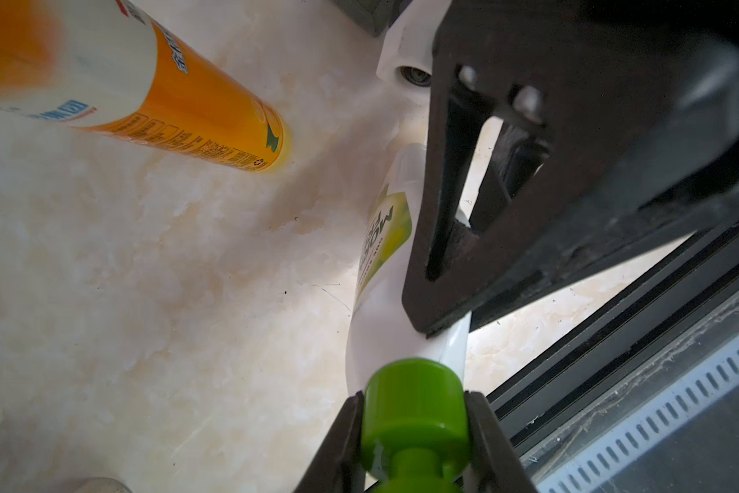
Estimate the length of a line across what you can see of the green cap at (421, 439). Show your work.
Real size: about 2.7 cm
Edge pixels: (361, 439), (469, 439)
Apparent size = 469 - 361 = 108 px
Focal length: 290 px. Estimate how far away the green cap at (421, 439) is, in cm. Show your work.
Distance = focal length * real size / apparent size = 290 * 2.7 / 108 = 7.2 cm
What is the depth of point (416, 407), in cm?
7.3
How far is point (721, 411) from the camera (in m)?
0.271
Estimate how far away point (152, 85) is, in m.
0.114
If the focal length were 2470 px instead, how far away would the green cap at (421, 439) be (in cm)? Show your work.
Distance = focal length * real size / apparent size = 2470 * 2.7 / 108 = 61.8 cm
